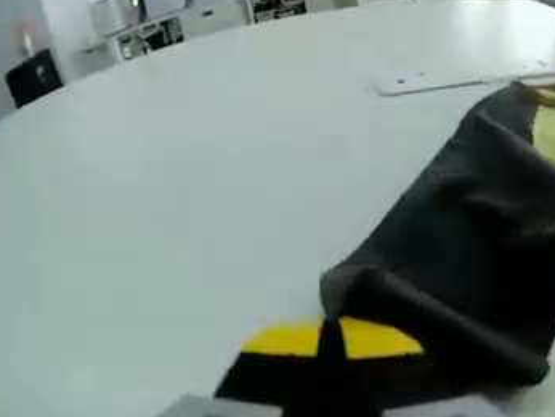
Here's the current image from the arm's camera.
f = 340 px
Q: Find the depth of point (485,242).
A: 15.3 cm.
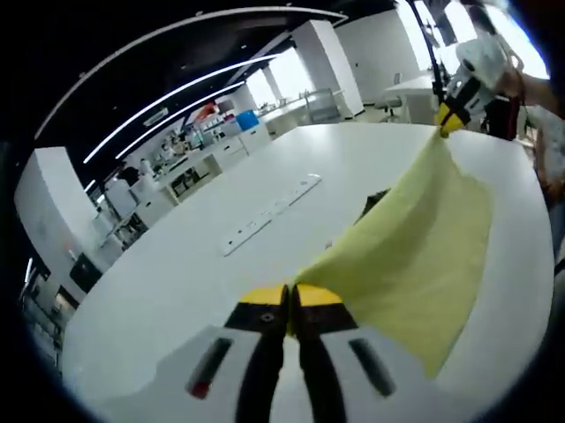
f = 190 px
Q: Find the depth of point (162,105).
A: 431.0 cm.
